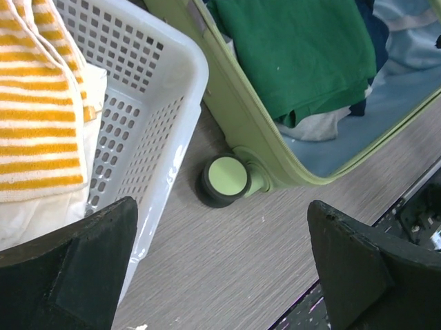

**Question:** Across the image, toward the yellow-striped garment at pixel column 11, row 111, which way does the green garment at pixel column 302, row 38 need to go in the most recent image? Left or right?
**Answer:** left

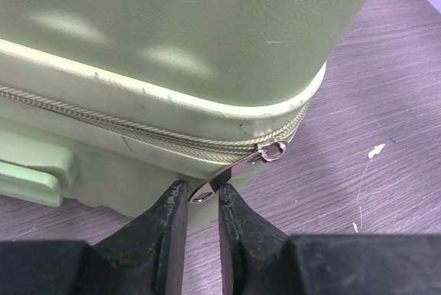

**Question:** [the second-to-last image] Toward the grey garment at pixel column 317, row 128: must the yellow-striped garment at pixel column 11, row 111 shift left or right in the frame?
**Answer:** right

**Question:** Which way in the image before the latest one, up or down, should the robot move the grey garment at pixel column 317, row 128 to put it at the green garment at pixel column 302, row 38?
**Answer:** up

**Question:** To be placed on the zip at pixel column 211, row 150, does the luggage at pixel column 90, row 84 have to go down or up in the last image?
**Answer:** down

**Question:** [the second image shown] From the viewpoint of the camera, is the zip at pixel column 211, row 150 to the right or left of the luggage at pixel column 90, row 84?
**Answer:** right

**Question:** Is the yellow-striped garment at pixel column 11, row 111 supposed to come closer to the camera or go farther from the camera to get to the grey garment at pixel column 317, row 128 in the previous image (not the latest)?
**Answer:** farther

